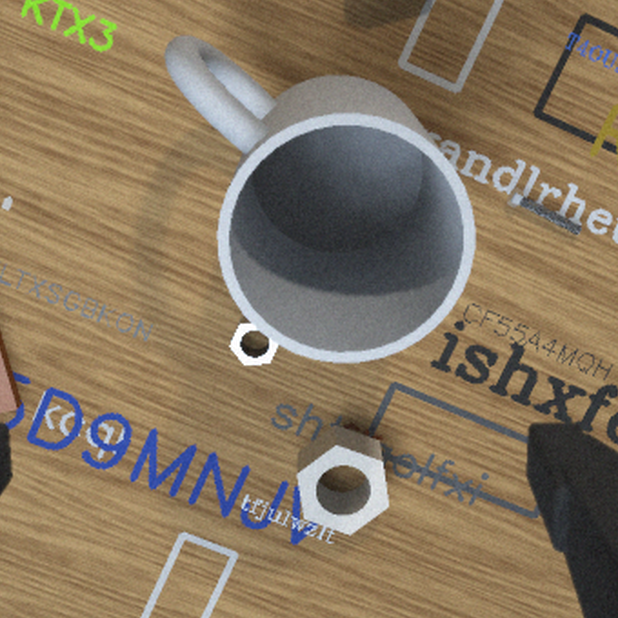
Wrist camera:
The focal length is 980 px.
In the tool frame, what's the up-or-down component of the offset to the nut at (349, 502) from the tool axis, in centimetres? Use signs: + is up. -12.6
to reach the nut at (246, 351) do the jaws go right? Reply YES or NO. NO.
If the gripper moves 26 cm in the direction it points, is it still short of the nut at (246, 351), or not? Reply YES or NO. NO.
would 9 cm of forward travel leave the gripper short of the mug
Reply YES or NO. YES.
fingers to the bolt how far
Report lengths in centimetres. 22.7
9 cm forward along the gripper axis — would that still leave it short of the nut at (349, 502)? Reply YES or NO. YES.
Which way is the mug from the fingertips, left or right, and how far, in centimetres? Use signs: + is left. -0.8
